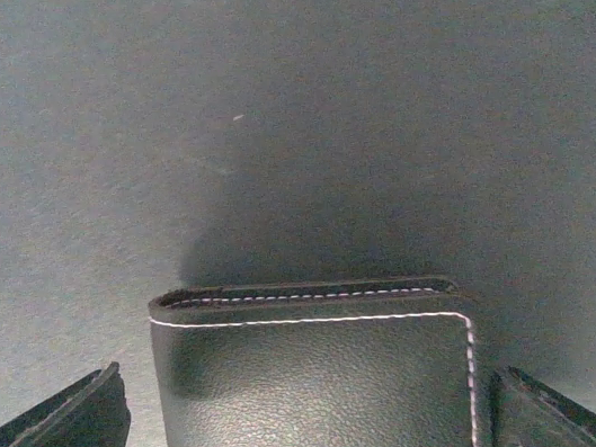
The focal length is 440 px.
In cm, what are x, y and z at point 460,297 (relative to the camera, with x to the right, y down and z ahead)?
(3.2, 1.5, 8.6)

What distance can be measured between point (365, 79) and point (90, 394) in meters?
0.09

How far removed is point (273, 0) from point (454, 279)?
78 mm

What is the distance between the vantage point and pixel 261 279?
114 millimetres

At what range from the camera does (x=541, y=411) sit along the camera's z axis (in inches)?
2.75

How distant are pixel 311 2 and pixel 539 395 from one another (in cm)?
9.3

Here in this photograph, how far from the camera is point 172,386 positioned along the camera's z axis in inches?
3.66

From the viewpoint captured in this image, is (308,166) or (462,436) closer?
(462,436)

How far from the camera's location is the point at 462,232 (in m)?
0.10

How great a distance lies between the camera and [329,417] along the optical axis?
88 mm

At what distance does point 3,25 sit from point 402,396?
13.9cm

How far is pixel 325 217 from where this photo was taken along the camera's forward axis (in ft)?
0.35

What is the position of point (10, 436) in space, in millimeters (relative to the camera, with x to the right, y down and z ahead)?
(-42, 31, 62)

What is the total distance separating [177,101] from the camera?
0.11m

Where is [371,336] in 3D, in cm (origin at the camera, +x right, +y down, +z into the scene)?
(1.4, 2.2, 8.6)

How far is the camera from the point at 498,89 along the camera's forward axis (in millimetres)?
96

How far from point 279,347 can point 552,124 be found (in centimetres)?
7.4

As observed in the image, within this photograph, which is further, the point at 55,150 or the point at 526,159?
the point at 55,150

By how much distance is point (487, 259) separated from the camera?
10.1cm

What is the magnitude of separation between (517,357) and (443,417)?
0.03m
